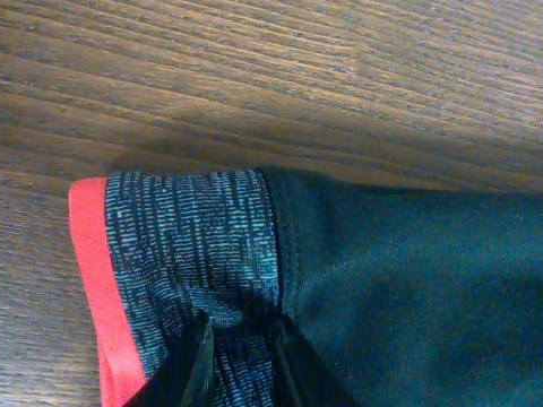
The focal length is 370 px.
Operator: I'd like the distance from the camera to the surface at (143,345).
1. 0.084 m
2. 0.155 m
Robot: 1
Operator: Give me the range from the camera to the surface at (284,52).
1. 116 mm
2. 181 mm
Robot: 1
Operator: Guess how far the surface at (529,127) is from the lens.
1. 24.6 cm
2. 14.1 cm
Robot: 2
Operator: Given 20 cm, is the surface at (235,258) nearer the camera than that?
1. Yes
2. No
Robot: 1
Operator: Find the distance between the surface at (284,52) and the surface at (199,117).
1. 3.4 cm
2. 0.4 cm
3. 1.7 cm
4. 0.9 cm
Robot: 1
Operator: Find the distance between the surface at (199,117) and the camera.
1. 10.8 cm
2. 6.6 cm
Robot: 1
